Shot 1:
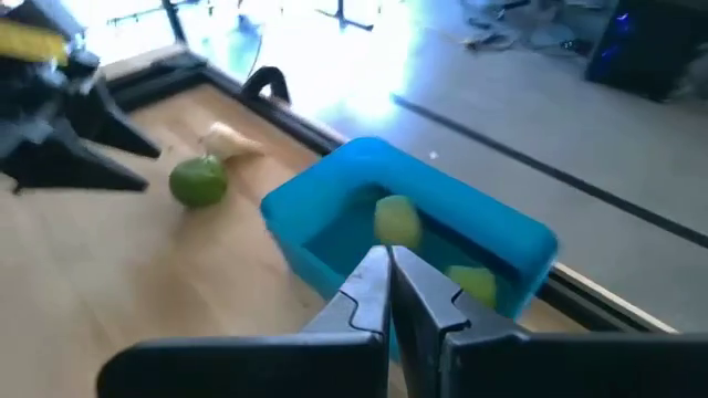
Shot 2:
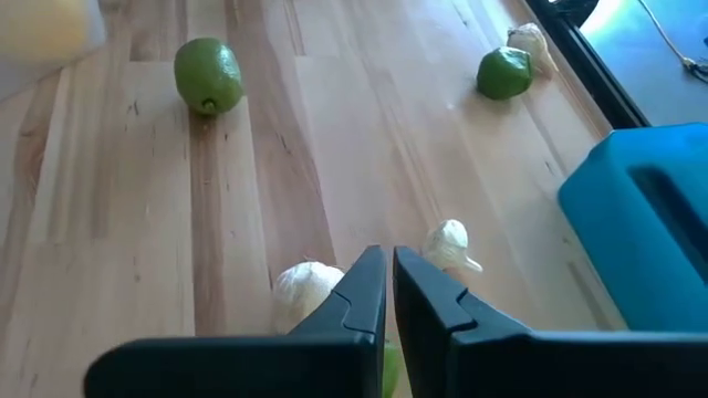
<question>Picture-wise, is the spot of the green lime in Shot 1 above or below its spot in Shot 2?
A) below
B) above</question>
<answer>A</answer>
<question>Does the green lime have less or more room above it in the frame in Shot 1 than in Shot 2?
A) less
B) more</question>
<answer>B</answer>
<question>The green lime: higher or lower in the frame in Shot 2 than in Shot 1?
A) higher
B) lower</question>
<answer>A</answer>
